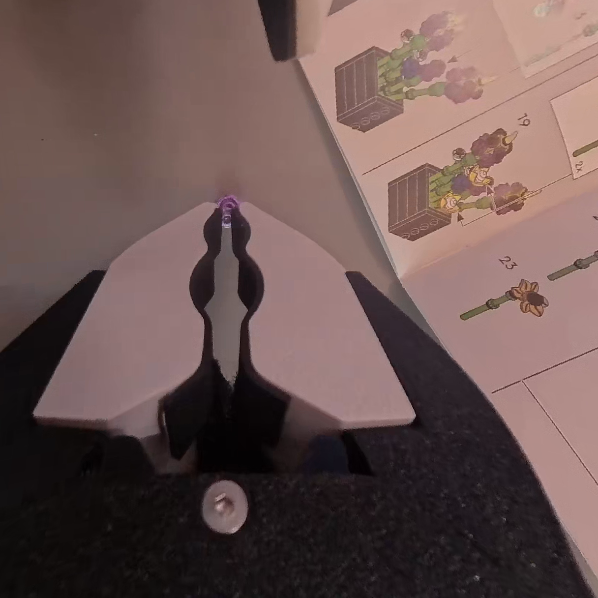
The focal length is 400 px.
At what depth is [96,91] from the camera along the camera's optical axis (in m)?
0.124

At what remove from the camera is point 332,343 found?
8.3 centimetres

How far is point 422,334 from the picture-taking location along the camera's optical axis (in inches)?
3.44

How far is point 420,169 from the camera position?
0.152 m

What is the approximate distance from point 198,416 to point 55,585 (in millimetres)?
35

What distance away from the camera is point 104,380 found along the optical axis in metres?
0.068

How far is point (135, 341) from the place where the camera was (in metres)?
0.075

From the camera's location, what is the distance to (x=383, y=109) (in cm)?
14.2

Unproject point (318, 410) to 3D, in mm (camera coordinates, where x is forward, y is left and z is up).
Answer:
(71, -2, -18)

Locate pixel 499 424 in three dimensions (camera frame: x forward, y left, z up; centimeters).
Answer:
(7.5, -3.1, -1.9)

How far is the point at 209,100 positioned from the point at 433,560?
5.38 inches

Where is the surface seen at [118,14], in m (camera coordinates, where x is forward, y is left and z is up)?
(0.115, 0.062, 0.099)

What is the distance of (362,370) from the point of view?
7.9 centimetres

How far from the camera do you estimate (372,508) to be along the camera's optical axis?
57 millimetres
